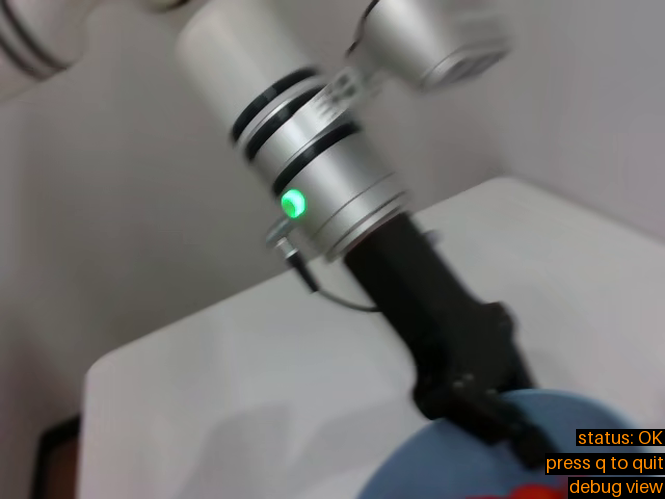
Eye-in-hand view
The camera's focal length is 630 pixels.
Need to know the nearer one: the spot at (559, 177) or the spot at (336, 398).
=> the spot at (336, 398)
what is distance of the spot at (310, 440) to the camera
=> ~524mm
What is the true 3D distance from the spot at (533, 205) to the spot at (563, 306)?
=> ~207mm
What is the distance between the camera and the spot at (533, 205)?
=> ~748mm
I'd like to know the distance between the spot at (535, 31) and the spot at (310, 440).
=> ~488mm
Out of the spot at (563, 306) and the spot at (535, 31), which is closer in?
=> the spot at (563, 306)
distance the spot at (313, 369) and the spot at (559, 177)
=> ~376mm
